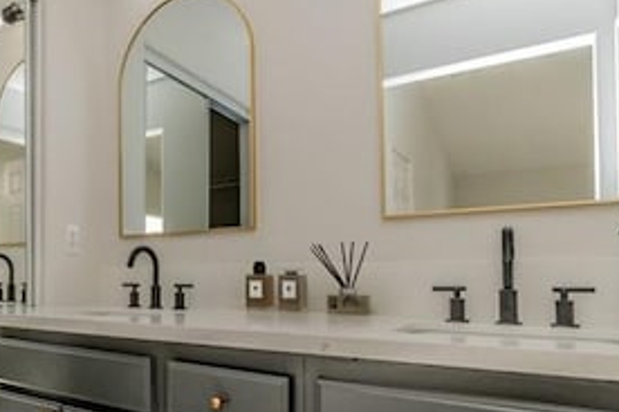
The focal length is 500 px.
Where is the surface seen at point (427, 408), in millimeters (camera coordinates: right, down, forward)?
(216, 418, 1075)

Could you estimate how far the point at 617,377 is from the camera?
38.1 inches

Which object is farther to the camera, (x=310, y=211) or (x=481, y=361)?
(x=310, y=211)

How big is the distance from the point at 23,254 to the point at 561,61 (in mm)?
2077

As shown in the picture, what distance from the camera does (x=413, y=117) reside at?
1.86 m

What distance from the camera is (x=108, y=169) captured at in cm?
231

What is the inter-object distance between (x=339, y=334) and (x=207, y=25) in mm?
1573

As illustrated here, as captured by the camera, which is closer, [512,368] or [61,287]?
[512,368]

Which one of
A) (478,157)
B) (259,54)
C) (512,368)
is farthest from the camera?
(259,54)

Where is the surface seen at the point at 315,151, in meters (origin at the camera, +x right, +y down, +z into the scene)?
(-0.02, -0.19, 1.95)

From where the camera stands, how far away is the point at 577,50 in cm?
174

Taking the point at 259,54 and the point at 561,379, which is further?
the point at 259,54

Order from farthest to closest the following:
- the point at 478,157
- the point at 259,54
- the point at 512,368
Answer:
the point at 259,54
the point at 478,157
the point at 512,368

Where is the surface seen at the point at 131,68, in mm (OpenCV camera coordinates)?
(-886, -661, 2343)

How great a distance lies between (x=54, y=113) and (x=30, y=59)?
25 cm

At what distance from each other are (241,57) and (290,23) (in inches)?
9.0

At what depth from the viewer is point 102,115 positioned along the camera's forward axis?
237 centimetres

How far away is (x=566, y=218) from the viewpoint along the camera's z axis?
1670 mm

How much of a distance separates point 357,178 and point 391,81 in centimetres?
34

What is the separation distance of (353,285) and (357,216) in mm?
246

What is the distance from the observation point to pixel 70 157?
2199 mm

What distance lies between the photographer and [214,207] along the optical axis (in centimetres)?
207

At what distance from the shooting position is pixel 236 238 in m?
2.03
